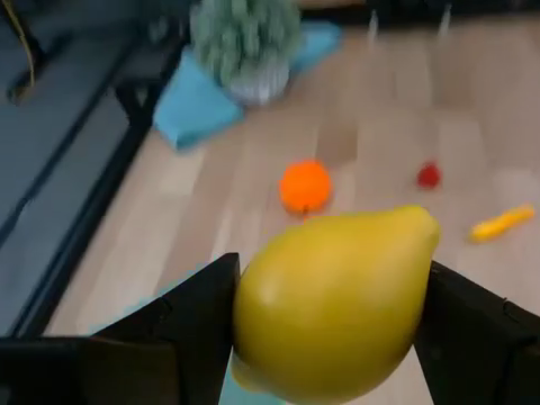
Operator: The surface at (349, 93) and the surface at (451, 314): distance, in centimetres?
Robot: 45.2cm
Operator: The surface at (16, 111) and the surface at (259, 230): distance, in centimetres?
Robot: 252.2cm
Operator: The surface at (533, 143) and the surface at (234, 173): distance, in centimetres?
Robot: 33.3cm
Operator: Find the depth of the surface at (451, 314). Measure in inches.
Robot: 2.9in
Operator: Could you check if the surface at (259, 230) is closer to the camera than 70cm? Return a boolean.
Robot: true
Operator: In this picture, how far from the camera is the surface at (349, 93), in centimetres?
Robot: 48.6cm
